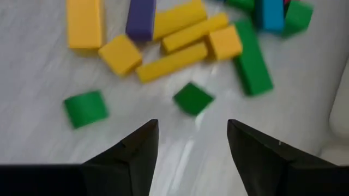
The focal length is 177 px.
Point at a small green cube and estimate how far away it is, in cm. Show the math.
Location: (192, 98)
Edge pixels: (181, 109), (202, 89)
Span in the image = sqrt((202 - 181)^2 + (109 - 89)^2) = 29 px
True span ≈ 3.1 cm
Depth = focal length * true span / span in the image = 177 * 3.1 / 29 = 18.9 cm
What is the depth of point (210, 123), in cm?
20.4
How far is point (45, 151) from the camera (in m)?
0.18
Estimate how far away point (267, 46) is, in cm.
22.2
